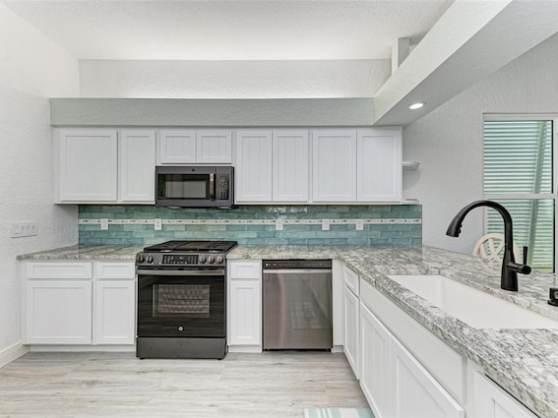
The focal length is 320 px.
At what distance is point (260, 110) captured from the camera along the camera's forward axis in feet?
10.3

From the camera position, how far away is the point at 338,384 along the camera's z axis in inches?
92.2

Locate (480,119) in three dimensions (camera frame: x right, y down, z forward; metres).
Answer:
(2.22, -0.99, 3.58)

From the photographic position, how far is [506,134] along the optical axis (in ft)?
12.0

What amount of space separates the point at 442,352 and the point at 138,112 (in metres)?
3.16

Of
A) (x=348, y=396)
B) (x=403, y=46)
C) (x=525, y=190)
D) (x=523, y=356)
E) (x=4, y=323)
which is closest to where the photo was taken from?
(x=523, y=356)

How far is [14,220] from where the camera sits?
2672 millimetres

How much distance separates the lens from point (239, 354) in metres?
2.81

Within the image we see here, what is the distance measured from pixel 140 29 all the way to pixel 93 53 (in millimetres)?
859

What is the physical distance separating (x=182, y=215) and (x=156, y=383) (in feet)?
5.51

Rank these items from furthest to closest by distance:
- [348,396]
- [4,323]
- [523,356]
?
[4,323] > [348,396] > [523,356]

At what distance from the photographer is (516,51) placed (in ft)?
5.21

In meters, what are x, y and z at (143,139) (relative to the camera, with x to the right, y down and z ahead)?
(-1.36, -0.70, 3.19)

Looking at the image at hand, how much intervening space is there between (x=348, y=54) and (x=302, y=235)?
198cm

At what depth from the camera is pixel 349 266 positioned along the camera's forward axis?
237 centimetres

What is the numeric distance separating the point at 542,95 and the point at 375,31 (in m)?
2.18

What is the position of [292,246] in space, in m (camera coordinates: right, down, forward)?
(0.14, 0.39, 3.34)

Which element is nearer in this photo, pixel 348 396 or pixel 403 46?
pixel 348 396

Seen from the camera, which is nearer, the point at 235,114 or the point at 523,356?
the point at 523,356

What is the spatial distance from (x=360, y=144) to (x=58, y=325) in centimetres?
320

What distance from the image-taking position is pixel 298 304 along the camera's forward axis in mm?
2784

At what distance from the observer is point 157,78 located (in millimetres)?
3553

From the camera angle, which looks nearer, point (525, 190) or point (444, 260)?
point (444, 260)
